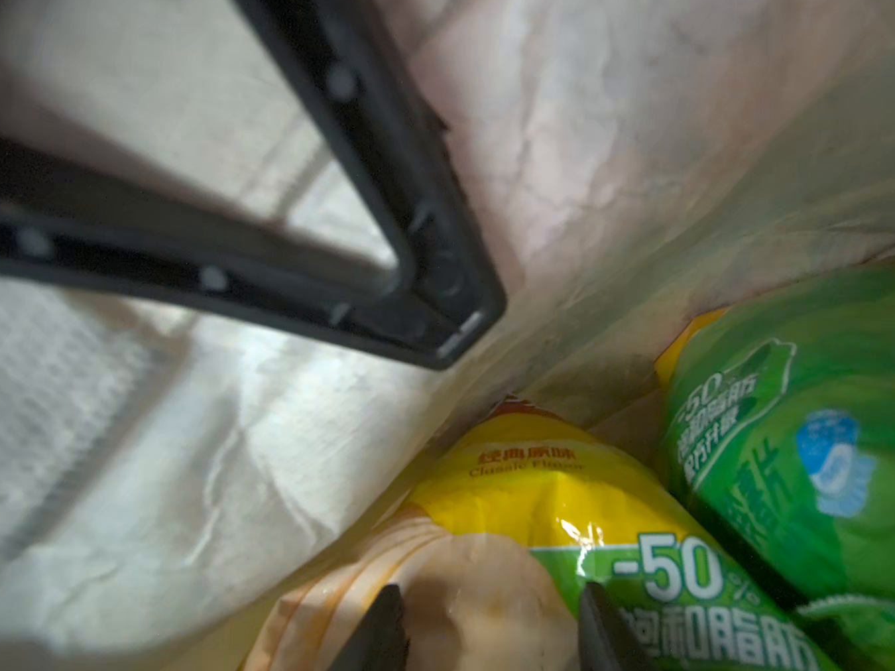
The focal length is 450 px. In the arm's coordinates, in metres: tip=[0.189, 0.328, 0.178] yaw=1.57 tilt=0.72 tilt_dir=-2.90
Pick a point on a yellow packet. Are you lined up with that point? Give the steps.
Yellow packet: pixel (551, 502)
Going straight down, the gripper lands at: (487, 612)
Error right in the image ≈ 0.014 m
Error up in the image ≈ 0.021 m
Image right, in the arm's axes = (cos(yaw), sin(yaw)) = (cos(1.57), sin(1.57)) = (0.001, 1.000)
Image up, in the arm's axes = (-sin(yaw), cos(yaw)) = (-1.000, 0.001)
Move = error right · image right + error up · image up = 0.014 · (0.001, 1.000) + 0.021 · (-1.000, 0.001) = (-0.021, 0.014) m
Target = tip + move = (0.189, 0.328) + (-0.021, 0.014) = (0.168, 0.342) m
Distance to move = √((-0.021)² + 0.014²) = 0.025 m
Lined up (within 0.02 m)? 0.025 ≥ 0.02, so no
